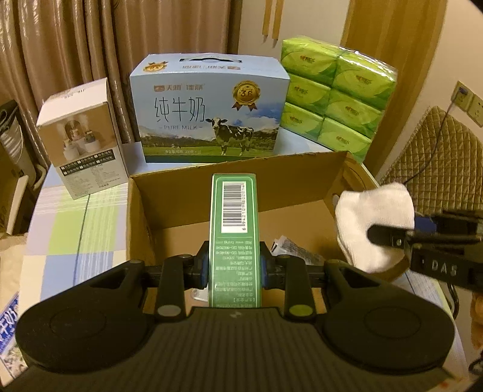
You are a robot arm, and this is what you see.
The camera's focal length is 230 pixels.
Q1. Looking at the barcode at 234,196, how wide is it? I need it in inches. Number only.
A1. 0.5

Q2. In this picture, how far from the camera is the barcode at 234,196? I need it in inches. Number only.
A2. 5.2

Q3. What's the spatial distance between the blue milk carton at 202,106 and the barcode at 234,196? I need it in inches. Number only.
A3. 11.2

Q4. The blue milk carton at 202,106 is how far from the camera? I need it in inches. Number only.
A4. 14.5

